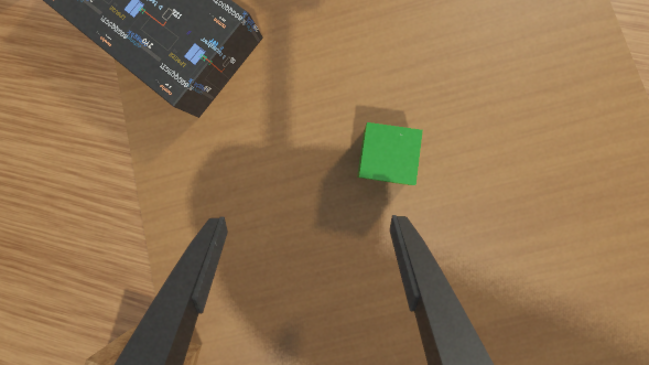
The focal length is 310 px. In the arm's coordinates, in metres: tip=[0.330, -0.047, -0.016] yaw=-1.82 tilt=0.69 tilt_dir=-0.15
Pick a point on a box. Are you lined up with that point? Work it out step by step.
Box: pixel (139, 4)
Where the gripper would land if lowered straight down: (319, 209)
Error right in the picture ≈ -0.107 m
Error up in the picture ≈ 0.126 m
Picture right, in the arm's axes = (cos(yaw), sin(yaw)) = (cos(-1.82), sin(-1.82)) = (-0.247, -0.969)
Picture up, in the arm's axes = (-sin(yaw), cos(yaw)) = (0.969, -0.247)
Move = error right × picture right + error up × picture up = -0.107 × (-0.247, -0.969) + 0.126 × (0.969, -0.247) = (0.149, 0.073) m
Target = tip + move = (0.330, -0.047) + (0.149, 0.073) = (0.479, 0.026) m
Distance to move = √(0.149² + 0.073²) = 0.166 m
Lined up (within 0.02 m)? 0.166 ≥ 0.02, so no
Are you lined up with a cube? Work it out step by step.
Cube: pixel (390, 153)
Where the gripper would land if lowered straight down: (319, 209)
Error right in the picture ≈ 0.042 m
Error up in the picture ≈ 0.033 m
Picture right, in the arm's axes = (cos(yaw), sin(yaw)) = (cos(-1.82), sin(-1.82)) = (-0.247, -0.969)
Picture up, in the arm's axes = (-sin(yaw), cos(yaw)) = (0.969, -0.247)
Move = error right × picture right + error up × picture up = 0.042 × (-0.247, -0.969) + 0.033 × (0.969, -0.247) = (0.022, -0.049) m
Target = tip + move = (0.330, -0.047) + (0.022, -0.049) = (0.352, -0.096) m
Distance to move = √(0.022² + (-0.049)²) = 0.054 m
Lined up (within 0.02 m)? 0.054 ≥ 0.02, so no
